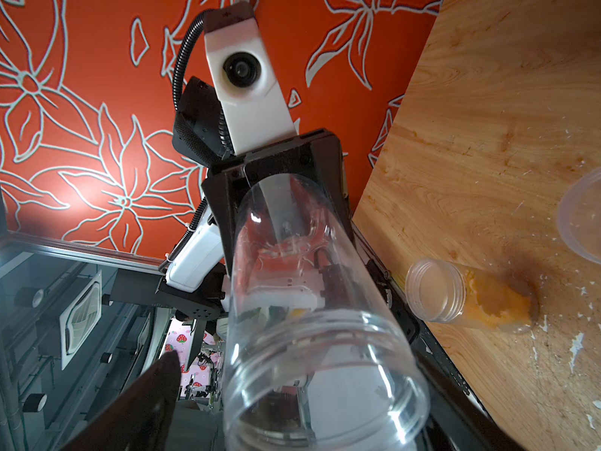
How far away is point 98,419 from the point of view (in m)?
0.06

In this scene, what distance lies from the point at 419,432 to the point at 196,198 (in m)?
0.71

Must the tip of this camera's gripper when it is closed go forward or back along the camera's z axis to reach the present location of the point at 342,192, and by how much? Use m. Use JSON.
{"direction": "forward", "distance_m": 0.070}

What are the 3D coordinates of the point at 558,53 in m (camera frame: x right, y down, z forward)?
(0.322, -0.200, 0.323)

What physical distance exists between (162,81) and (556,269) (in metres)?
0.75

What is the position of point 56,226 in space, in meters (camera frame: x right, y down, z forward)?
(-0.673, 0.001, 0.669)

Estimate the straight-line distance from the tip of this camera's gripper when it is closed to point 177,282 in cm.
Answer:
38.7

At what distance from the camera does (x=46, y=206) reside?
64.2 centimetres

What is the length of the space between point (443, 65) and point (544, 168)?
1.018 ft

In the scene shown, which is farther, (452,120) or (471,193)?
(452,120)

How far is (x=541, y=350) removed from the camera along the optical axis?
28.4cm

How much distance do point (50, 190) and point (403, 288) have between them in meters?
0.88

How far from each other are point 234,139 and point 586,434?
15.45 inches

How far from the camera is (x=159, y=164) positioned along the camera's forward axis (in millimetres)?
644

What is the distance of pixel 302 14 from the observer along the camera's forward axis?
0.56 m

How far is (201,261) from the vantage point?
1.338ft

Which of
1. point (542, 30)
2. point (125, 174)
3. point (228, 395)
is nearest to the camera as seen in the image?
point (228, 395)

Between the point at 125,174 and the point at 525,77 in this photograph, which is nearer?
the point at 525,77

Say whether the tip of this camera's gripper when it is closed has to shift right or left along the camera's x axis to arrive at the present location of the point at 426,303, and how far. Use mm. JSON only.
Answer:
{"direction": "right", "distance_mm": 139}

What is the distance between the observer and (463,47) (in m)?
0.47

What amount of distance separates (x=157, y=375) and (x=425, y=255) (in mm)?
470

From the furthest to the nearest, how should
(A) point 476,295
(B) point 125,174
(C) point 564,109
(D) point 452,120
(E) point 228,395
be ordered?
(B) point 125,174
(D) point 452,120
(C) point 564,109
(A) point 476,295
(E) point 228,395

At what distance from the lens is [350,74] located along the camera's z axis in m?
0.63

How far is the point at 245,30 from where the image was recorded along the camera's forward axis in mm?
157

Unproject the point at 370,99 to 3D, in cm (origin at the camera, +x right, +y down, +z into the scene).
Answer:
(18.2, -31.1, 66.5)

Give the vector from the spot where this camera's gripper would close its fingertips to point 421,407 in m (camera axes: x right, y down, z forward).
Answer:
(0.036, -0.002, -0.025)
